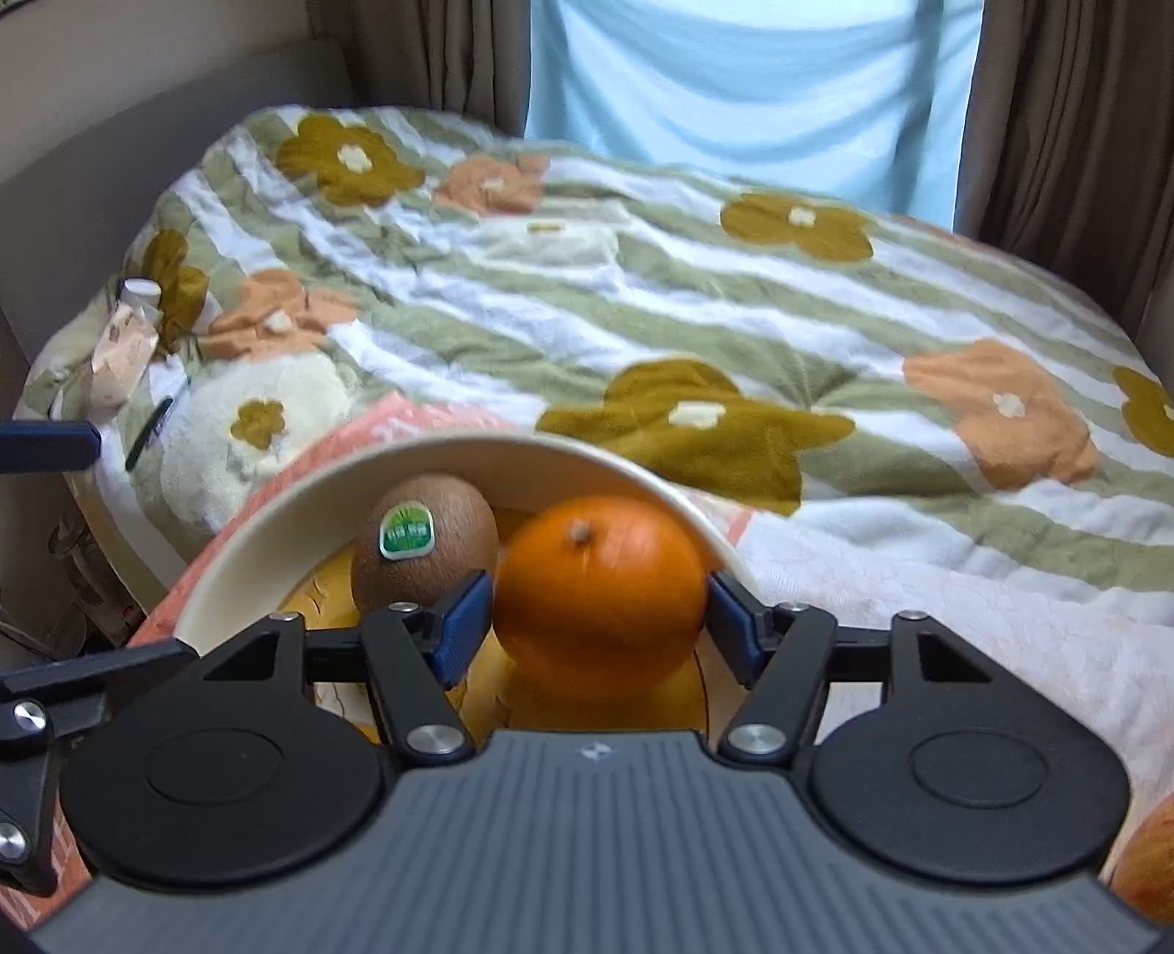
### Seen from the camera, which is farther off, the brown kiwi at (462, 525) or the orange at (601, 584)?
The brown kiwi.

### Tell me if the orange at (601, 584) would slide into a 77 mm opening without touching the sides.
Yes.

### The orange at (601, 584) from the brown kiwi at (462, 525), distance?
7.1 cm.

